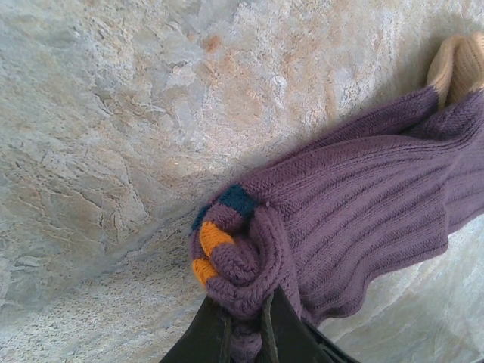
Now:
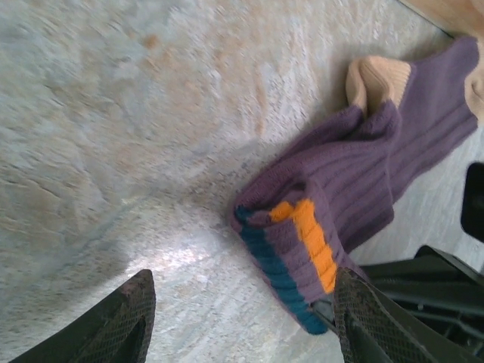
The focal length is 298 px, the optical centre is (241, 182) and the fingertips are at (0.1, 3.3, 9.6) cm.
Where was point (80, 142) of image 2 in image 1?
[126, 154]
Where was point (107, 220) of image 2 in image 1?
[147, 232]
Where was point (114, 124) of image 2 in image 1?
[163, 135]
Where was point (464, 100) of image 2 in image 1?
out of view
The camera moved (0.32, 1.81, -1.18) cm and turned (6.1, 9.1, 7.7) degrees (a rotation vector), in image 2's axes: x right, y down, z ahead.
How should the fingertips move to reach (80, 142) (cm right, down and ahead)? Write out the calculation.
Same point in image 1: (126, 154)
Lens distortion: small
With the camera's turn undone = (126, 154) rotated by (-6.1, -9.1, -7.7) degrees = (67, 205)
Disparity in y = 205 − 142 = 63 px
Pixels from centre = 205 − 182 = 23 px
Depth = (focal length × move down − pixels from centre × move ahead) ÷ disparity = (298 × 1.81 − 23 × (-1.18)) ÷ 63 = (539.38 − (-27.14)) ÷ 63 = 566.52 ÷ 63 = 9.0 cm
Right of the camera = (x − centre x) × depth ÷ focal length = (80 − 241) × 9.0 ÷ 298 = -4.9 cm
Down from the camera = (y − centre y) × depth ÷ focal length = (142 − 182) × 9.0 ÷ 298 = -1.2 cm
Offset = (right, down, depth) − fingertips = (-4.9, -1.2, 9.0) − (0.1, 3.3, 9.6) = (-5.0, -4.5, -0.6) cm
If I closed now, would that point be between the fingertips? no
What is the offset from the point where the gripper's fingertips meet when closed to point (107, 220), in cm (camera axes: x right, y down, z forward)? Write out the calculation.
Same point in image 1: (147, 232)
Lens distortion: small
With the camera's turn undone = (147, 232) rotated by (-6.1, -9.1, -7.7) degrees = (99, 287)
Disparity in y = 287 − 220 = 67 px
Pixels from centre = 287 − 182 = 105 px
Depth = (focal length × move down − pixels from centre × move ahead) ÷ disparity = (298 × 1.81 − 105 × (-1.18)) ÷ 67 = (539.38 − (-123.9)) ÷ 67 = 663.28 ÷ 67 = 9.9 cm
Right of the camera = (x − centre x) × depth ÷ focal length = (107 − 241) × 9.9 ÷ 298 = -4.5 cm
Down from the camera = (y − centre y) × depth ÷ focal length = (220 − 182) × 9.9 ÷ 298 = 1.3 cm
Offset = (right, down, depth) − fingertips = (-4.5, 1.3, 9.9) − (0.1, 3.3, 9.6) = (-4.6, -2.0, 0.3) cm
If I closed now, would that point be between the fingertips? maybe
